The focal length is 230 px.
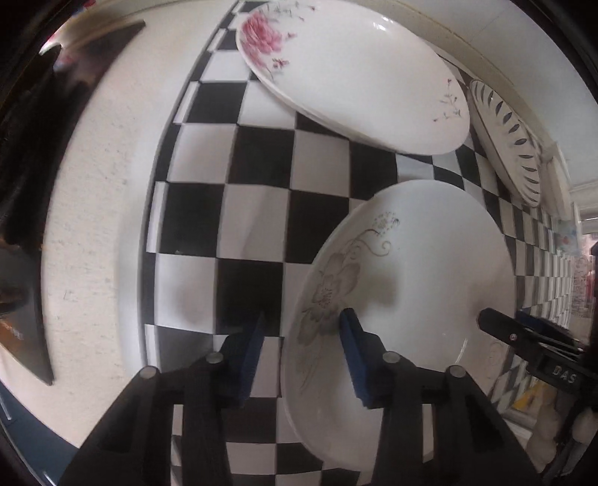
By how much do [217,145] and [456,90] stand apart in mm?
220

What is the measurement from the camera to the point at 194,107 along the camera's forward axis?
0.393ft

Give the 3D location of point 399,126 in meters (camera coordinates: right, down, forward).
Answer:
(0.074, -0.095, 0.141)

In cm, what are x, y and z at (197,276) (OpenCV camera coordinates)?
(-5.6, 1.3, 11.4)

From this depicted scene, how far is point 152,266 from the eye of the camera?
109mm

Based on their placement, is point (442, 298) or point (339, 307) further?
point (442, 298)

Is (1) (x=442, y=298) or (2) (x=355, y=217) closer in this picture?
(2) (x=355, y=217)

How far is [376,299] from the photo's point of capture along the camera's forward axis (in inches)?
5.12

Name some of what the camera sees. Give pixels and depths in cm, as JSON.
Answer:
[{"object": "pink-flower plate", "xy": [355, 75], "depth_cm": 14.7}, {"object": "checked mat", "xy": [254, 168], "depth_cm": 12.5}, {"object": "grey-flower plate", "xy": [411, 268], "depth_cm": 13.5}]

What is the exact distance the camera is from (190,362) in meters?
0.109

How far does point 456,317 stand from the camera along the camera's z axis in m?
0.144

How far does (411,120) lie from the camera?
14.7 cm

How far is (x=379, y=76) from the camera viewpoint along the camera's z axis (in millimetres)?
153

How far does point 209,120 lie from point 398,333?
186 mm

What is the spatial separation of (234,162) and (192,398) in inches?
4.70

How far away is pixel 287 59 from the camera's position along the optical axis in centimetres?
13.4

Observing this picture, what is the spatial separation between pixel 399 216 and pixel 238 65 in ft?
0.535
